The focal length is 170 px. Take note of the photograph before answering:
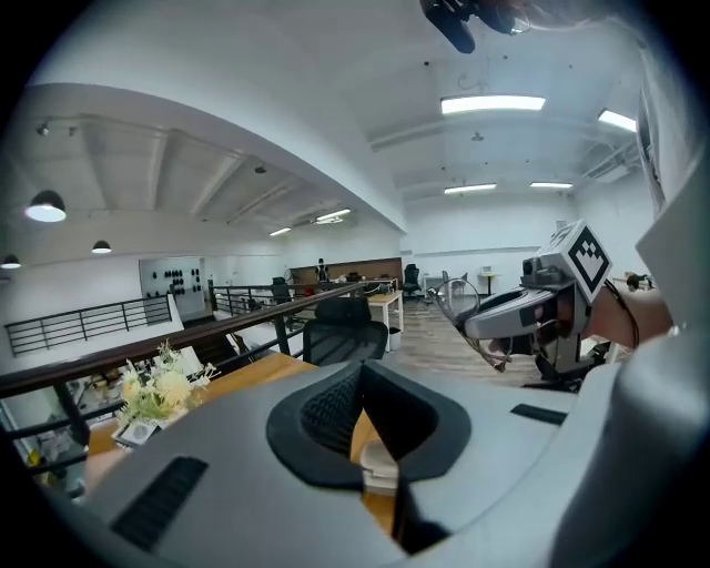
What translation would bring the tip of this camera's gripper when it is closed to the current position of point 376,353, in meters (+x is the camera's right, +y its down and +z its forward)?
(0.097, 0.334, 0.739)

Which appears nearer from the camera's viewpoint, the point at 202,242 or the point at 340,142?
the point at 340,142

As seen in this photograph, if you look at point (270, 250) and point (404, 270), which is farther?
point (270, 250)

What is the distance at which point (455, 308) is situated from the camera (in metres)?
0.182

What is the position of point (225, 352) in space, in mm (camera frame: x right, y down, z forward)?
(-3761, 2048, 3868)

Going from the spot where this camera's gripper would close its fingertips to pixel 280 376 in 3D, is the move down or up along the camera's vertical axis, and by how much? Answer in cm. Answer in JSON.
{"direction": "down", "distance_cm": 38.7}

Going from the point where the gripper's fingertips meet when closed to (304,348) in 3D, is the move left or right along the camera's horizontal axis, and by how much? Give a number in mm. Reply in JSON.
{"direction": "left", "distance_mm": 337}

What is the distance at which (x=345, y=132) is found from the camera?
1.879 metres

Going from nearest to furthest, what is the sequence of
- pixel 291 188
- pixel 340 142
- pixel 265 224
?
1. pixel 340 142
2. pixel 291 188
3. pixel 265 224

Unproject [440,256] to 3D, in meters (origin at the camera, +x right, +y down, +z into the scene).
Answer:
(2.689, -0.776, 5.014)

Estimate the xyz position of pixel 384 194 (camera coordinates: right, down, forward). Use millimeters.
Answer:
(577, -1826, 3285)

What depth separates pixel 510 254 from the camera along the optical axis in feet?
13.181

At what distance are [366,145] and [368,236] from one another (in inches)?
134.52

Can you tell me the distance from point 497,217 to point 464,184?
1.451m

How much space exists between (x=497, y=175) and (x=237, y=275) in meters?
9.070

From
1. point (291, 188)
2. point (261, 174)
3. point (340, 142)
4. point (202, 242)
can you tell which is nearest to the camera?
point (340, 142)

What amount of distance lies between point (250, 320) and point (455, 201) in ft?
19.132

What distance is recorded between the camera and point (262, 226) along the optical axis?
20.376ft

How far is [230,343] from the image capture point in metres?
4.362

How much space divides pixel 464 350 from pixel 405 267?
372.9cm

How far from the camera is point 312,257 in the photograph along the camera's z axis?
6.634 meters

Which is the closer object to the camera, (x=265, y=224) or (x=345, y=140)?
(x=345, y=140)

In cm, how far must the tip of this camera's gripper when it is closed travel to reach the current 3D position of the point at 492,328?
13.4

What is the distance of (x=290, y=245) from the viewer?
22.596ft

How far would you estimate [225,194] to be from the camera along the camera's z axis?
356.6 cm

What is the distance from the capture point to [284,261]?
7113 mm

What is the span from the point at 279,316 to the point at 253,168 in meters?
3.621
